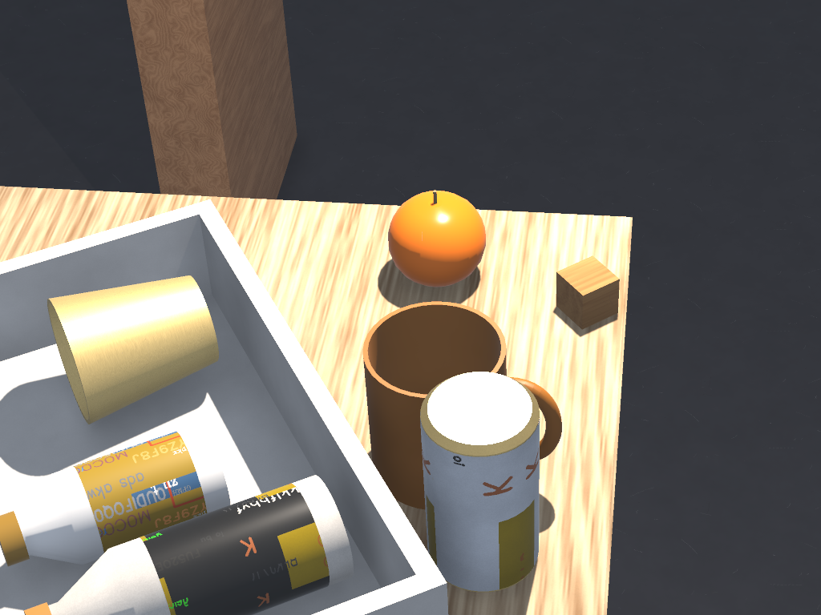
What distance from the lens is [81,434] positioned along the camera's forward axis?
3.626ft

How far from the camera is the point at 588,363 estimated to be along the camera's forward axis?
1.14m

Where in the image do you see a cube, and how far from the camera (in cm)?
[587, 292], 114.7 cm

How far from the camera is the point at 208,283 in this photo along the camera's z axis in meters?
1.20

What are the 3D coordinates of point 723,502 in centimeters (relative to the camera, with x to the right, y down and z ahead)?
(40.4, 25.2, 219.4)

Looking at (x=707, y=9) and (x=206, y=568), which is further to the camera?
(x=707, y=9)

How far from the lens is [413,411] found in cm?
99.2

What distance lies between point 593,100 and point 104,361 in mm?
1941

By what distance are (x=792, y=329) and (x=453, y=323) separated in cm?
148.0

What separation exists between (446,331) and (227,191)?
1399 mm

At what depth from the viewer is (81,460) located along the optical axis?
1087 millimetres

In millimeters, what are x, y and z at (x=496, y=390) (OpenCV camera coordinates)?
(48, 46, 947)

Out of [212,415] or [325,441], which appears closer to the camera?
[325,441]

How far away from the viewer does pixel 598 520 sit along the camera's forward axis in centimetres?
103.3

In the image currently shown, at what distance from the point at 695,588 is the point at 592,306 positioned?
3.344ft

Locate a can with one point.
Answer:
[481, 480]

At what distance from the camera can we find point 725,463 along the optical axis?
7.368 feet

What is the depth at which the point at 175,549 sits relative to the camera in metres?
0.94

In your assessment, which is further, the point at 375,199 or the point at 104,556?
the point at 375,199
